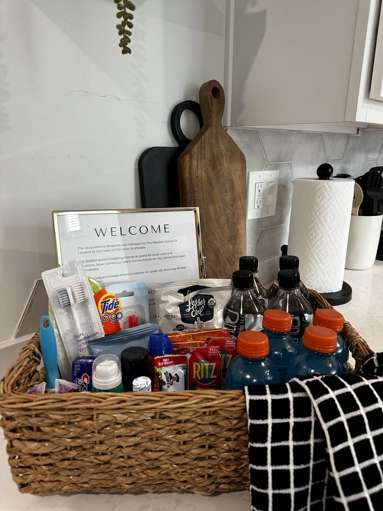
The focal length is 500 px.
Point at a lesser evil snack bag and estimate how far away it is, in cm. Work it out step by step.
Location: (191, 304)
Edges: (156, 312), (230, 295)
Size in the image = √((230 − 156)² + (312 − 295)²) = 76 px
Physical size ≈ 13.1 cm
Depth = focal length × physical size ÷ size in the image = 500 × 13.1 ÷ 76 = 86.2 cm
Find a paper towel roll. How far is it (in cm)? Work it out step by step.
Location: (320, 230)
Edges: (320, 179), (320, 291)
Size in the image = 291 − 179 = 112 px
Physical size ≈ 27.7 cm
Depth = focal length × physical size ÷ size in the image = 500 × 27.7 ÷ 112 = 123.7 cm
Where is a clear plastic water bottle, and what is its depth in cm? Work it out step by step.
Location: (293, 302)
Edges: (283, 270), (298, 343)
Size in the image = √((298 − 283)² + (343 − 270)²) = 75 px
Physical size ≈ 12.4 cm
Depth = focal length × physical size ÷ size in the image = 500 × 12.4 ÷ 75 = 82.7 cm
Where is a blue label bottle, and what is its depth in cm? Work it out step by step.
Location: (279, 339)
Edges: (275, 309), (285, 380)
Size in the image = √((285 − 275)² + (380 − 309)²) = 72 px
Physical size ≈ 10.7 cm
Depth = focal length × physical size ÷ size in the image = 500 × 10.7 ÷ 72 = 74.3 cm
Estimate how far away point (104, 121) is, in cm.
97.0
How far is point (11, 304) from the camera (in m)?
0.932
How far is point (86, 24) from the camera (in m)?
0.908
